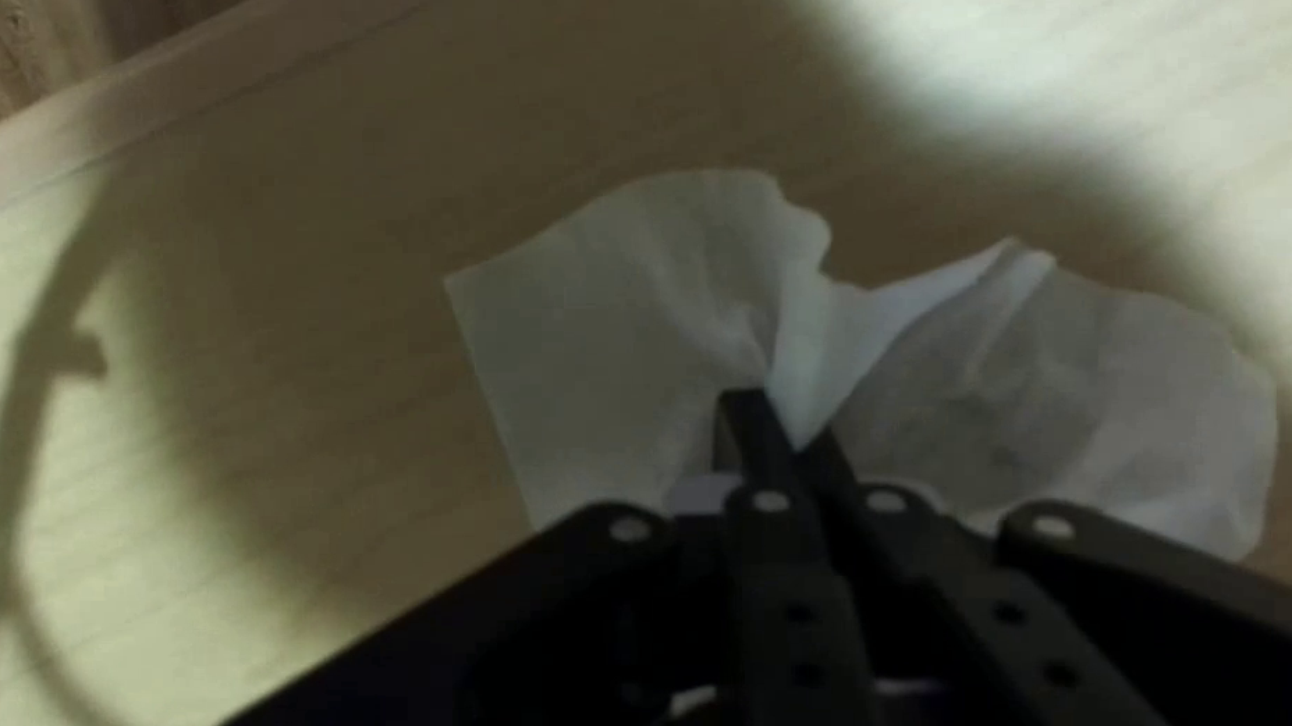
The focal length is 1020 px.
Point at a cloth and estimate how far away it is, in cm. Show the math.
Position in the image: (600, 338)
Edge pixels: (464, 341), (1270, 377)
Size in pixels = sqrt((1270 - 464)^2 + (377 - 341)^2) = 807 px
Real size: about 13.4 cm
Distance from the camera = focal length * real size / size in pixels = 1020 * 13.4 / 807 = 16.9 cm
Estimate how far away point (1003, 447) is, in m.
0.163
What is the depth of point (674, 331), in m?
0.170
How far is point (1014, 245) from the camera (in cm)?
17.0
